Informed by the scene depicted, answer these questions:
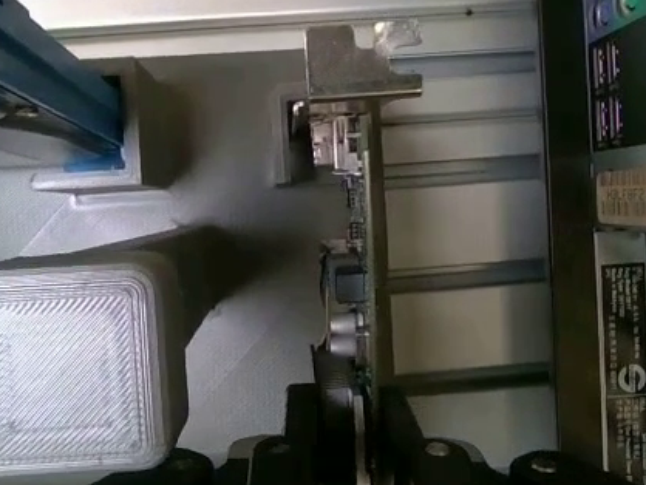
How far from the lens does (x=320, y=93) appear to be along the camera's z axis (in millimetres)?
128

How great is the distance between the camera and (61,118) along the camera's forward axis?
5.38 inches

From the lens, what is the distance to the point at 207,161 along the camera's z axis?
218mm

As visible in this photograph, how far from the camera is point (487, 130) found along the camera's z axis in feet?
0.75

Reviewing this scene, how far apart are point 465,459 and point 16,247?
17.6 cm

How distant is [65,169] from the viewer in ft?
0.61

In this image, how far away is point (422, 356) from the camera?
233 mm

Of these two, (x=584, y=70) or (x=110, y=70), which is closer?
(x=110, y=70)

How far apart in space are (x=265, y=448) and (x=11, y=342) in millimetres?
51

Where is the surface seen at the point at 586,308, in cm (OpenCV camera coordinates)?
(9.3, 2.3, 21.8)

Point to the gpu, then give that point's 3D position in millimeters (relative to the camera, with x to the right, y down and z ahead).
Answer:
[354,271], at (8, 7, 150)

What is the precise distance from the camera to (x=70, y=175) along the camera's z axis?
18.5 centimetres

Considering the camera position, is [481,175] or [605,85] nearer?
[605,85]

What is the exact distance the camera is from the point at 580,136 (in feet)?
0.70

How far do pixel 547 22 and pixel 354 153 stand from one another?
0.11 metres

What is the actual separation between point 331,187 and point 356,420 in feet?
0.35

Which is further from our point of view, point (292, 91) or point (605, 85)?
point (605, 85)

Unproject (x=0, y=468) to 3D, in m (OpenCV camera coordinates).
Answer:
(-0.043, 0.030, 0.080)
